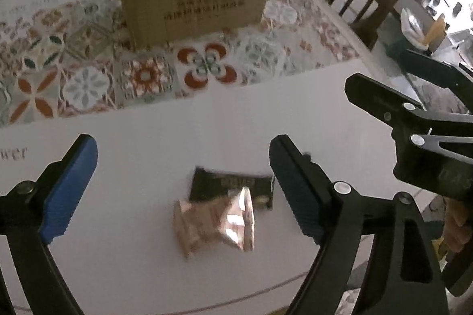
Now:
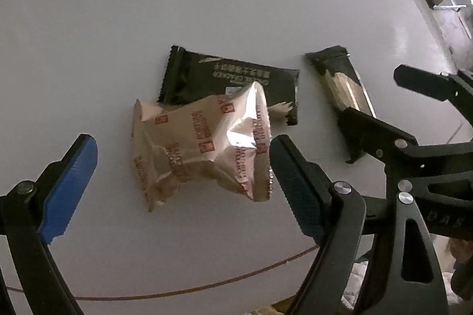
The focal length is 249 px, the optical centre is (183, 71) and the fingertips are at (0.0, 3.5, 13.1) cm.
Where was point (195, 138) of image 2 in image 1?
[210, 219]
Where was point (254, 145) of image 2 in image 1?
[243, 223]
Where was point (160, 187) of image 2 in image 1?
[192, 245]
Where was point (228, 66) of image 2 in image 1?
[229, 179]
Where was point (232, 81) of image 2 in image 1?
[232, 187]
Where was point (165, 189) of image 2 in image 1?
[195, 246]
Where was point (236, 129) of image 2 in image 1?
[233, 214]
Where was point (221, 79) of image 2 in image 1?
[225, 186]
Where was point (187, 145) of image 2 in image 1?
[206, 223]
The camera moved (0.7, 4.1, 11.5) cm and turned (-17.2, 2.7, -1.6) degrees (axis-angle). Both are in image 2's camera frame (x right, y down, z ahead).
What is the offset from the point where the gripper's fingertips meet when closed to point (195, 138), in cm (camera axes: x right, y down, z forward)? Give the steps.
Match in image 1: (210, 219)
Lens distortion: too large to triangulate
Estimated depth ≈ 11.6 cm
Right of the camera = (x − centre x) × depth / focal length = (195 − 183) × 11.6 / 249 = 0.6 cm
Down from the camera = (y − centre y) × depth / focal length = (138 − 71) × 11.6 / 249 = 3.1 cm
Offset = (right, down, depth) − fingertips = (0.6, 3.1, 11.6) − (0.0, 3.5, 13.1) = (0.6, -0.4, -1.5) cm
Would the fingertips close on that exact spot? yes
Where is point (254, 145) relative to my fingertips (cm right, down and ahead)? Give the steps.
Match in image 1: (243, 223)
Lens distortion: too large to triangulate
Estimated depth ≈ 12.0 cm
Right of the camera ≈ 3.7 cm
Down from the camera ≈ 3.8 cm
Offset = (right, down, depth) − fingertips = (3.7, 3.8, 12.0) − (0.0, 3.5, 13.1) = (3.7, 0.3, -1.1) cm
Would the fingertips close on that exact spot? maybe
